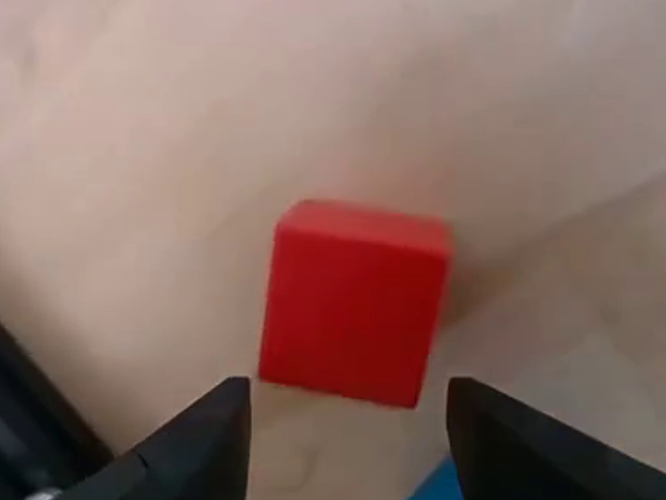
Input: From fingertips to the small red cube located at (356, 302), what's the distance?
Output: approx. 24 millimetres
